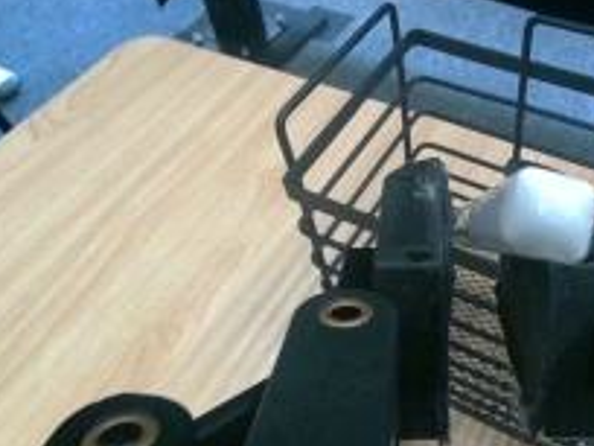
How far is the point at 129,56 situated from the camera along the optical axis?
1.535 ft

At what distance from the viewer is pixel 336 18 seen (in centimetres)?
153.0

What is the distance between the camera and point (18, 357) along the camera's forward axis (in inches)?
12.85

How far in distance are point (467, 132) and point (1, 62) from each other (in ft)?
5.058

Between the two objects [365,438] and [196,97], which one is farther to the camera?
[196,97]

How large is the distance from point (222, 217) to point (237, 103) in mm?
93

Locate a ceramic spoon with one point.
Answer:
(540, 205)

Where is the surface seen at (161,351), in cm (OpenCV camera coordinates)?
(-6.1, 5.9, 31.2)

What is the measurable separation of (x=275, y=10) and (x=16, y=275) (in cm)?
134.3

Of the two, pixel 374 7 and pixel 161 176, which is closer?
pixel 161 176

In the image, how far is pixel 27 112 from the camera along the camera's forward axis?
149.8cm

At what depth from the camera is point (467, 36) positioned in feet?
4.596

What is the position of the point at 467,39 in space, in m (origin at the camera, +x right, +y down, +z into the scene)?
(0.389, -0.422, 1.396)

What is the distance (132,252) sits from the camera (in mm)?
354

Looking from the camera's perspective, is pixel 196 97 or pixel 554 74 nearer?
pixel 554 74

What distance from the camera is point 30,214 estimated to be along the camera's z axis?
1.266 ft

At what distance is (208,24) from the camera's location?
1.553 metres

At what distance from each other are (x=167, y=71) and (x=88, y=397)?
232 millimetres
